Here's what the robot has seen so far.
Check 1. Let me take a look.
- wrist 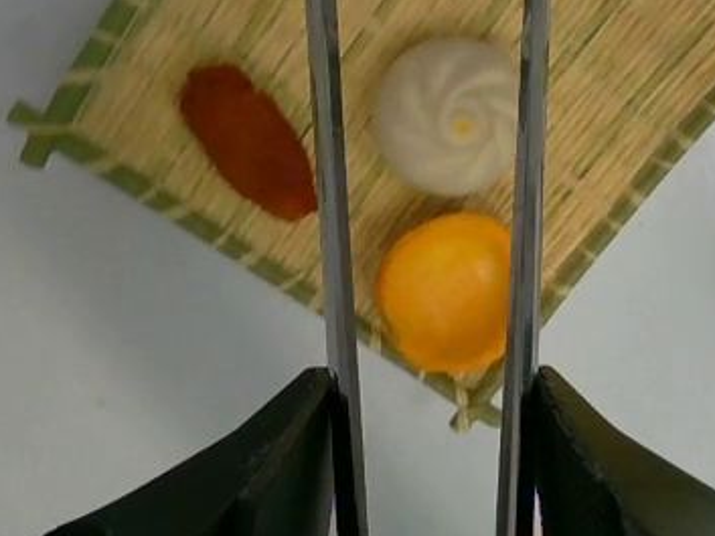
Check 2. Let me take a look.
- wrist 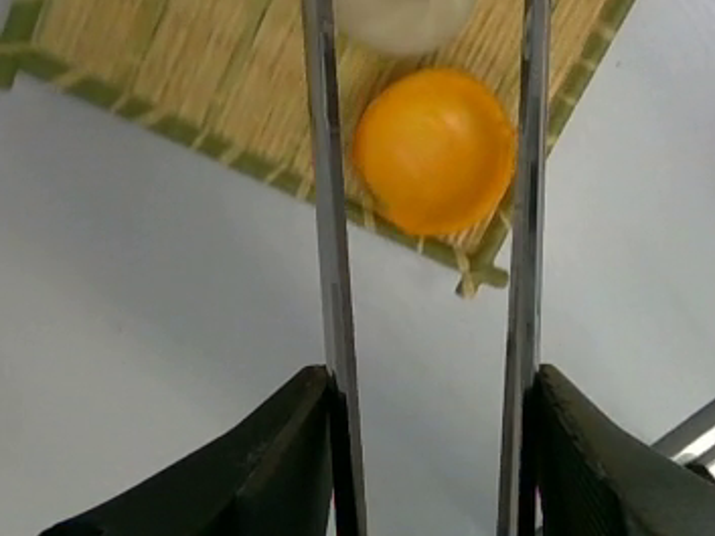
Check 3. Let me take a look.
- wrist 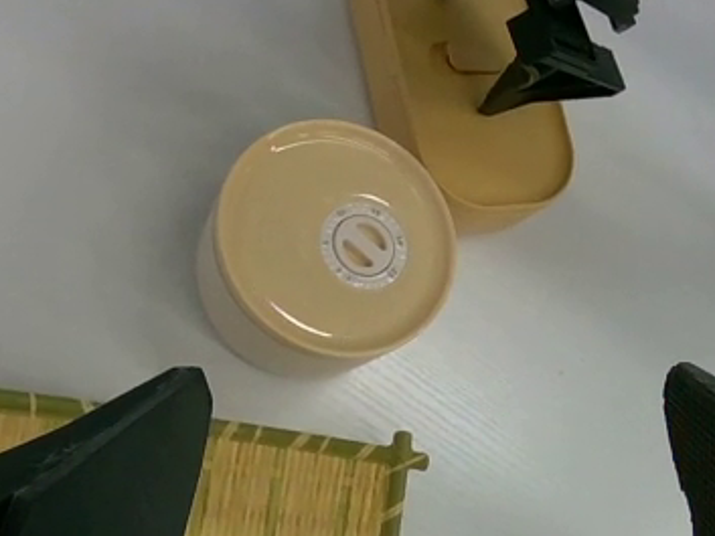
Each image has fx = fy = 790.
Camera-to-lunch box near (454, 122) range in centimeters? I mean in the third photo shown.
44 centimetres
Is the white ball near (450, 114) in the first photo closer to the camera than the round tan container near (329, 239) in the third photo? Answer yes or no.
yes
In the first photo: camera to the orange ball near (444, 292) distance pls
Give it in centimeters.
31 centimetres
